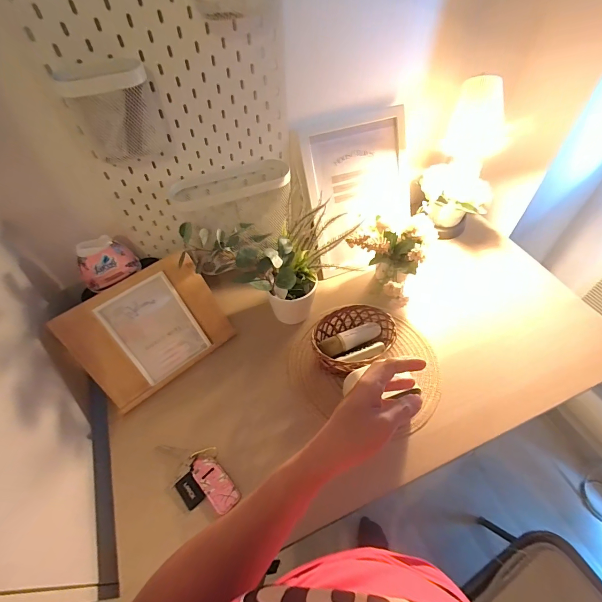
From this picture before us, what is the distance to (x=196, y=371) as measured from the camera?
65.7 centimetres

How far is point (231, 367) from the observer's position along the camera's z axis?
0.66 meters

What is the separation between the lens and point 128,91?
1.491ft

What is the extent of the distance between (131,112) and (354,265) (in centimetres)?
50.8

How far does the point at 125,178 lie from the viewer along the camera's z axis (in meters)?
0.58

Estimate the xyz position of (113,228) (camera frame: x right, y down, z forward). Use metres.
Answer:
(-0.355, -0.137, 0.640)

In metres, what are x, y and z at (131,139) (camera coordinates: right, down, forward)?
(-0.260, -0.248, 0.518)

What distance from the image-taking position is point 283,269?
2.038 feet

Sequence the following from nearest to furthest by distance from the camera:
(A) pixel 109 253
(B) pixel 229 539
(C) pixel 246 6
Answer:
(B) pixel 229 539, (C) pixel 246 6, (A) pixel 109 253

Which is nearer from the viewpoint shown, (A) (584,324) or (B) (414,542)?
(A) (584,324)

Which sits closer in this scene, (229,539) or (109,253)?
(229,539)

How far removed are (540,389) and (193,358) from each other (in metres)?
0.66

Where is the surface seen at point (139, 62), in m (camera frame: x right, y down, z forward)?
(-0.221, -0.325, 0.461)

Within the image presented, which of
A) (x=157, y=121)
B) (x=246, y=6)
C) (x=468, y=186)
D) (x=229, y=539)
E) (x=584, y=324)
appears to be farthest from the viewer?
(x=468, y=186)

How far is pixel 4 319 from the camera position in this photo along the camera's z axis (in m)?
0.47

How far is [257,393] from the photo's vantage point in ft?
2.06

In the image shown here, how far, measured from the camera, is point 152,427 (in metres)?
0.59

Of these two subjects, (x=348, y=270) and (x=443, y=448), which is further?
(x=348, y=270)

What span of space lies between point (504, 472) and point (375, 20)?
4.205ft

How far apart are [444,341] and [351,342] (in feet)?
0.78

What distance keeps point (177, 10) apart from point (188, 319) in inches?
18.60

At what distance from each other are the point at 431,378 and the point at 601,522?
955 millimetres

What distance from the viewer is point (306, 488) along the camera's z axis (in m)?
0.31
